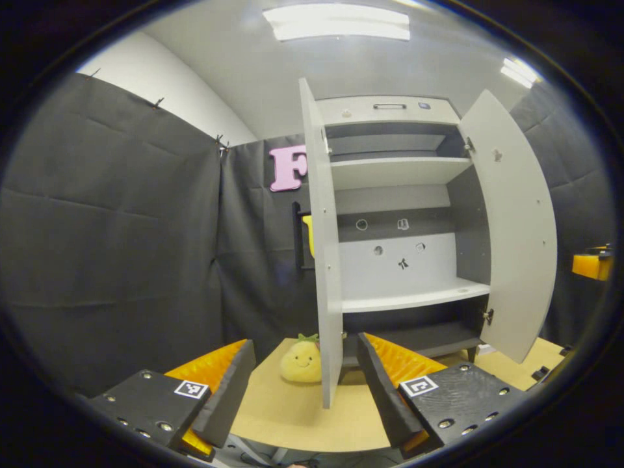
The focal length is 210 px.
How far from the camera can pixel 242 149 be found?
1206 mm

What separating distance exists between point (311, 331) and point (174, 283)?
782 millimetres

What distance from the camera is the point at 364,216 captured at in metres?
0.824

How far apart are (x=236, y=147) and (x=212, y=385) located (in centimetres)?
143.8

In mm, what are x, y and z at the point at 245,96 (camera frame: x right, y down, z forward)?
(-725, -1770, 1773)

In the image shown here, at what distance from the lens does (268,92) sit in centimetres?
176.3

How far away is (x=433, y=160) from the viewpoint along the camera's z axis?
1.750 feet

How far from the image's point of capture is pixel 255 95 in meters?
1.790

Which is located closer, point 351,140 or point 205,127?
point 351,140

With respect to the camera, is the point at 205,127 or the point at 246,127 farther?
the point at 246,127

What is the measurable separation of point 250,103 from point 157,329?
101.27 inches

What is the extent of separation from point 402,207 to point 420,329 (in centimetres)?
59.8

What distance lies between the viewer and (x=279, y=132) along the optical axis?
267.3 cm

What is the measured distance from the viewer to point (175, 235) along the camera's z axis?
0.804m

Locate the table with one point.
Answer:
(290,416)

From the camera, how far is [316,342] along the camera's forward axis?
2.241ft

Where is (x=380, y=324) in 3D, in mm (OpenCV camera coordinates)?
(314, 458, 823)

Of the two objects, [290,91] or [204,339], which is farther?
[290,91]
